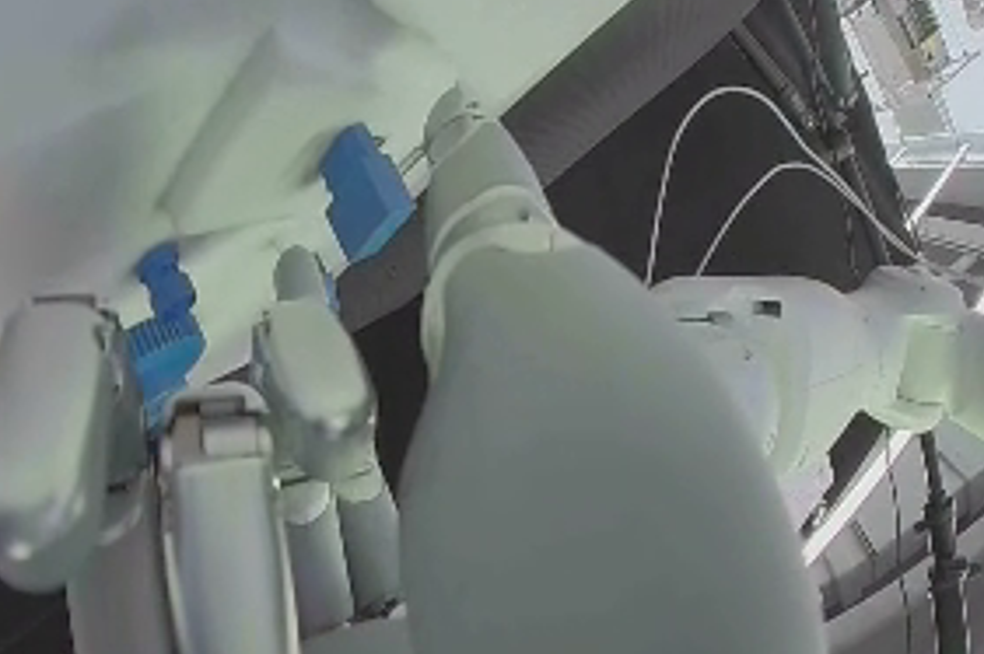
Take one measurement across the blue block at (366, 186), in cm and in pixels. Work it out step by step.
True span ≈ 2.1 cm
Edge pixels: (332, 204), (398, 171)
Span in the image = √((398 - 332)² + (204 - 171)²) = 74 px
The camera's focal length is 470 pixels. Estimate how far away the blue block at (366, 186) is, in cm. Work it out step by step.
Distance = focal length · true span / span in the image = 470 · 2.1 / 74 = 13.3 cm
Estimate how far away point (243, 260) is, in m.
0.176
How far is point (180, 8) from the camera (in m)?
0.065
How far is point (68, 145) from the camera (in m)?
0.068
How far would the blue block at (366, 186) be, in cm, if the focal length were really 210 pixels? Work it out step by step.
Distance = focal length · true span / span in the image = 210 · 2.1 / 74 = 6.0 cm
